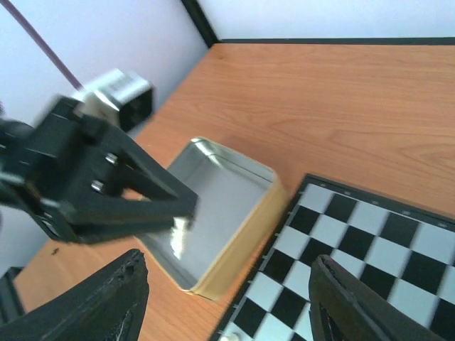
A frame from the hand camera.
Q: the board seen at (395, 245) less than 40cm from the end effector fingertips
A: yes
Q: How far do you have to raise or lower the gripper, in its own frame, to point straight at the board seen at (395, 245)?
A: 12.6cm down
